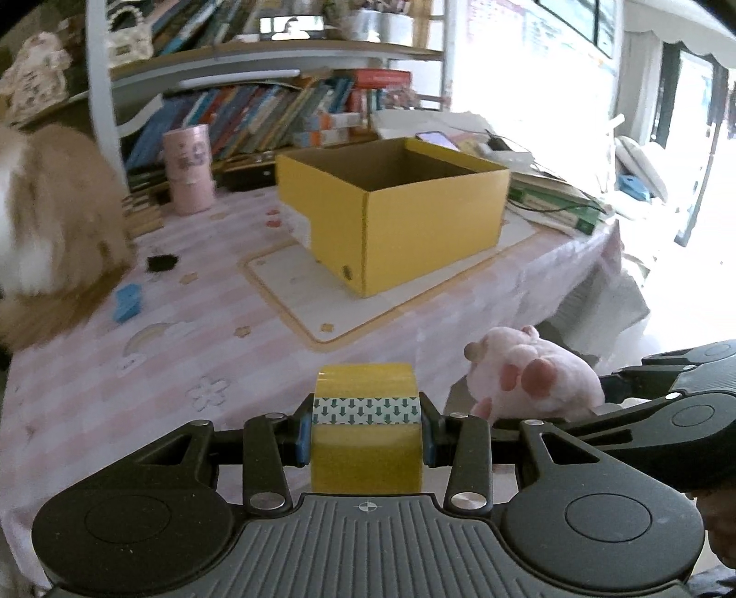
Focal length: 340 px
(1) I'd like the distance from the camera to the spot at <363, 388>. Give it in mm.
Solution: about 128 mm
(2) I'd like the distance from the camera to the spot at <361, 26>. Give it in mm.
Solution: about 634 mm
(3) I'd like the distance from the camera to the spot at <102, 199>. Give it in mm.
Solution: about 346 mm
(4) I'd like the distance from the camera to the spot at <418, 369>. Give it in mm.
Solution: about 388 mm
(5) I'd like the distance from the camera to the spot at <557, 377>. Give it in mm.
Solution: about 151 mm
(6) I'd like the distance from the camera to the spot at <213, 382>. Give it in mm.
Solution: about 274 mm
